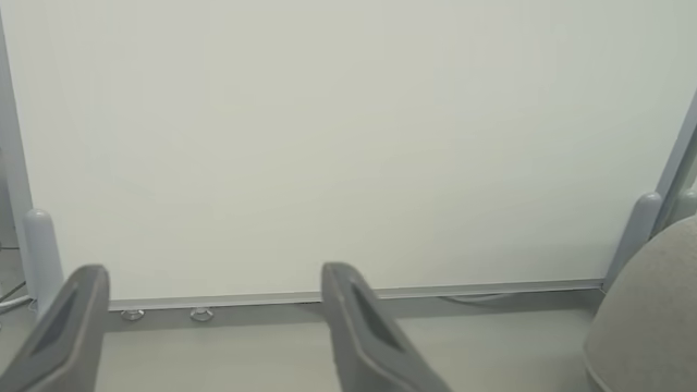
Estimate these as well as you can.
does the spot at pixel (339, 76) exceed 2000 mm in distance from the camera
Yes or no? no
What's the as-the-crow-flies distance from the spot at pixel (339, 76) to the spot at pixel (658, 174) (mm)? 564 mm
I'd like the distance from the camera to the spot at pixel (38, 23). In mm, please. 588 mm
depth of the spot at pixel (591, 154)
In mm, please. 911 mm
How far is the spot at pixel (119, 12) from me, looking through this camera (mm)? 614 mm
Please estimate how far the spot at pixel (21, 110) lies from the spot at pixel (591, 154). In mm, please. 831 mm
